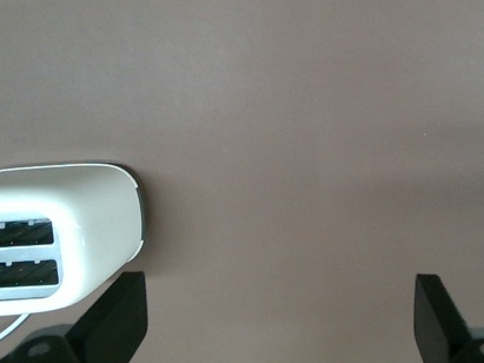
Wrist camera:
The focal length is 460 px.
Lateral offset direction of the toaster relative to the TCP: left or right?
left
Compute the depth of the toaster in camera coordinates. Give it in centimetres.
48.4 centimeters
